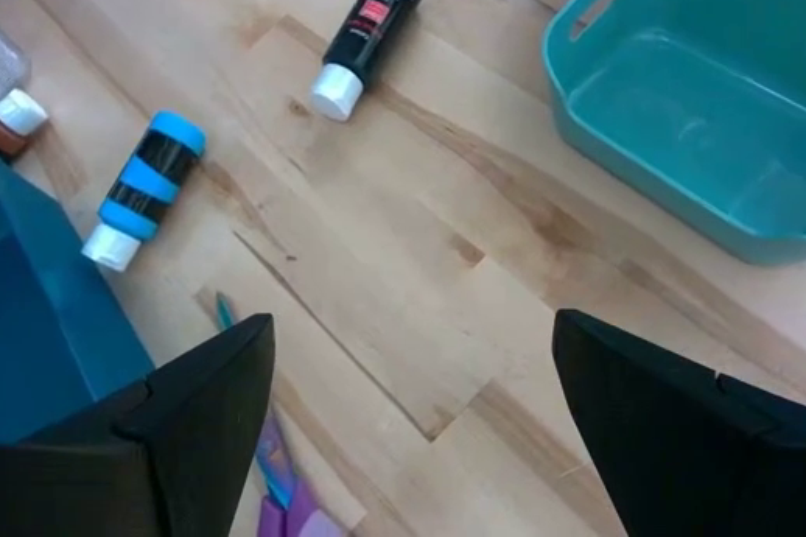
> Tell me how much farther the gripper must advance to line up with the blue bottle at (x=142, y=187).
7.8 in from the fingertips.
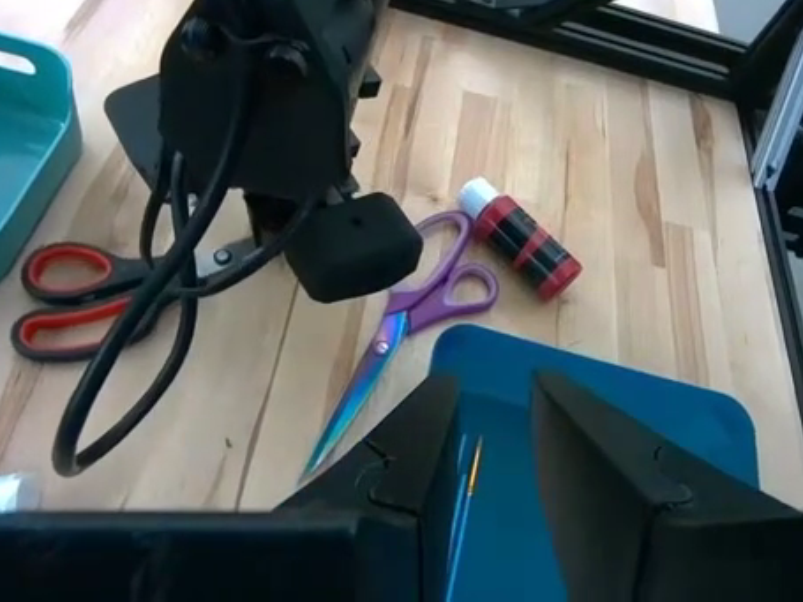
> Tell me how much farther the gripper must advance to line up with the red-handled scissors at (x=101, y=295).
8.2 in from the fingertips.
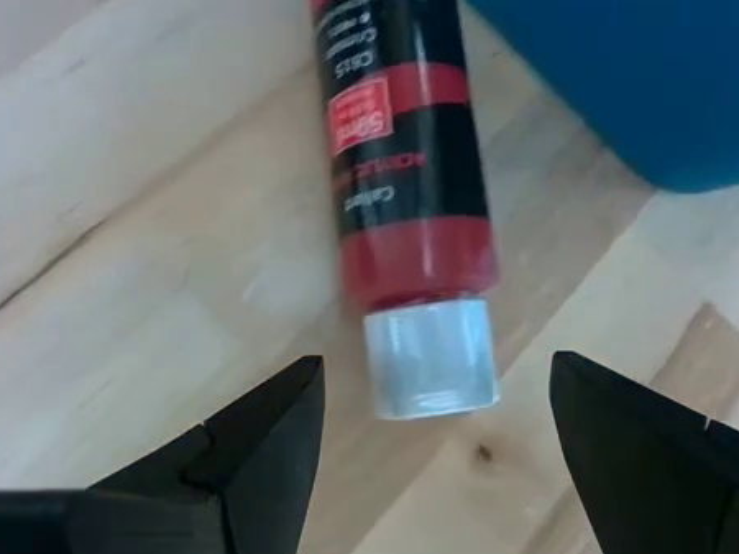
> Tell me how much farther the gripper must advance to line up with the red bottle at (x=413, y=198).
0.3 in from the fingertips.
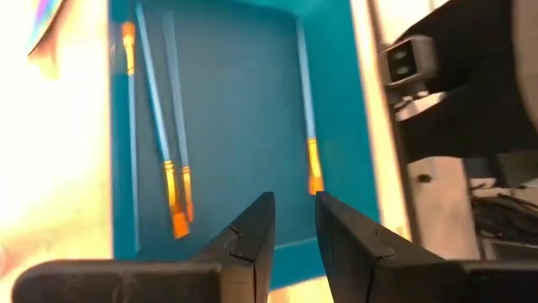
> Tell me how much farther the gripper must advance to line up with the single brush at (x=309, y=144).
6.3 in from the fingertips.
